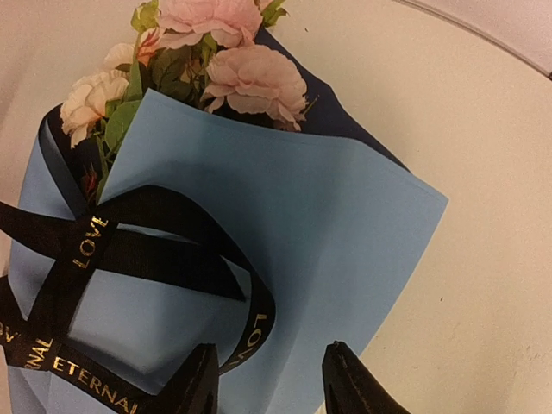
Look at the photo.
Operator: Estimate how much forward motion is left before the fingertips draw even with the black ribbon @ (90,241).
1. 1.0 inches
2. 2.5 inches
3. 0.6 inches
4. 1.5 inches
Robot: 2
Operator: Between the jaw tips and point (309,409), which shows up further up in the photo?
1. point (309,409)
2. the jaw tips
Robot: 2
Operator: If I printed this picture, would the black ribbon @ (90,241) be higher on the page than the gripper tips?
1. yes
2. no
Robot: 1
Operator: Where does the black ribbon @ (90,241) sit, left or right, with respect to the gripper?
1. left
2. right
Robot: 1
